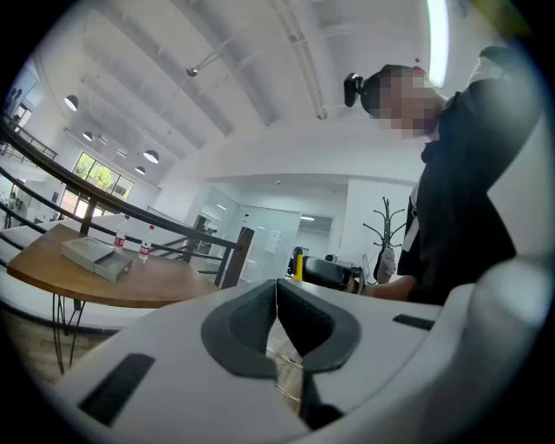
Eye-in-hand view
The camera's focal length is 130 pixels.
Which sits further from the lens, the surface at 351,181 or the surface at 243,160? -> In this photo, of the surface at 243,160 and the surface at 351,181, the more distant one is the surface at 243,160.
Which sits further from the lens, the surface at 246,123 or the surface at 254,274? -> In this photo, of the surface at 254,274 and the surface at 246,123, the more distant one is the surface at 254,274.
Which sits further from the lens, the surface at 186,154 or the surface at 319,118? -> In this photo, of the surface at 319,118 and the surface at 186,154, the more distant one is the surface at 186,154.
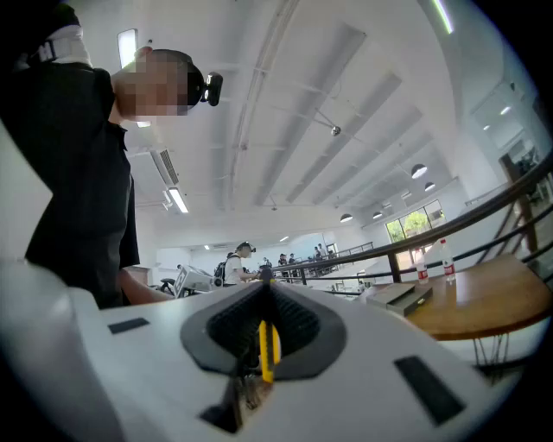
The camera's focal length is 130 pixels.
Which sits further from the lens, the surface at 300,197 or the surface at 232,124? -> In this photo, of the surface at 232,124 and the surface at 300,197, the more distant one is the surface at 300,197.
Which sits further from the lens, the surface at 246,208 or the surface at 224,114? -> In this photo, of the surface at 224,114 and the surface at 246,208, the more distant one is the surface at 246,208.
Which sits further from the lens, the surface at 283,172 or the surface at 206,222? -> In this photo, of the surface at 206,222 and the surface at 283,172, the more distant one is the surface at 206,222.
